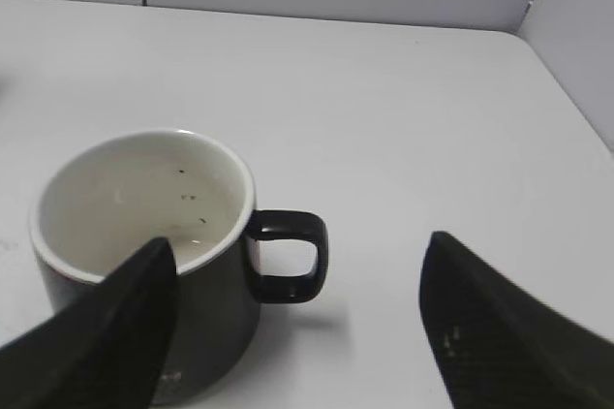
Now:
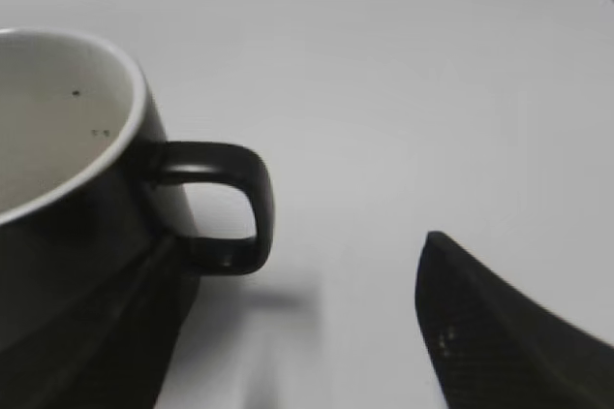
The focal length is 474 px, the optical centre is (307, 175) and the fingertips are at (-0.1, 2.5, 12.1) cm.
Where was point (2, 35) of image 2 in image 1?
[137, 134]
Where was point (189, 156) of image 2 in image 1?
[274, 220]
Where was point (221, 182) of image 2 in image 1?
[296, 238]
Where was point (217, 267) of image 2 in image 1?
[283, 298]
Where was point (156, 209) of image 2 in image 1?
[250, 257]
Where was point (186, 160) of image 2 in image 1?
[273, 223]
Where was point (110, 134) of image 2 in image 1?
[196, 198]
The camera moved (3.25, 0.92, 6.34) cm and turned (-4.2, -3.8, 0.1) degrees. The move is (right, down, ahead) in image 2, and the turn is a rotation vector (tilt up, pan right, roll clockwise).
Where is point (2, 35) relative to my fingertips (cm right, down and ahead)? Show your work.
In image 1: (137, 134)
Lens distortion: small
Corrected for the turn = (137, 134) rotated by (4.2, 3.8, -0.1) degrees = (170, 100)
Disparity in x = 170 - 2 = 168 px
Pixels from centre = 170 - 307 = -137 px
Depth = (focal length * move right - pixels from centre * move ahead) / disparity = (474 * 3.25 - (-137) * 6.34) / 168 = (1540.5 - (-868.58)) / 168 = 2409.08 / 168 = 14.3 cm
Right of the camera = (x - centre x) * depth / focal length = (2 - 307) * 14.3 / 474 = -9.2 cm
Down from the camera = (y - centre y) * depth / focal length = (35 - 175) * 14.3 / 474 = -4.2 cm
Offset = (right, down, depth) - fingertips = (-9.2, -4.2, 14.3) - (-0.1, 2.5, 12.1) = (-9.1, -6.7, 2.2) cm
Would closing now pinch that exact spot? no
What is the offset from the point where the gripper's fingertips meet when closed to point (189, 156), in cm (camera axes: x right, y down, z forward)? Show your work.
In image 1: (274, 220)
Lens distortion: small
Corrected for the turn = (274, 220) rotated by (4.2, 3.8, -0.1) degrees = (306, 185)
Disparity in x = 306 - 189 = 117 px
Pixels from centre = 306 - 307 = -1 px
Depth = (focal length * move right - pixels from centre * move ahead) / disparity = (474 * 3.25 - (-1) * 6.34) / 117 = (1540.5 - (-6.34)) / 117 = 1546.84 / 117 = 13.2 cm
Right of the camera = (x - centre x) * depth / focal length = (189 - 307) * 13.2 / 474 = -3.3 cm
Down from the camera = (y - centre y) * depth / focal length = (156 - 175) * 13.2 / 474 = -0.5 cm
Offset = (right, down, depth) - fingertips = (-3.3, -0.5, 13.2) - (-0.1, 2.5, 12.1) = (-3.2, -3.0, 1.1) cm
Would closing now pinch that exact spot? no
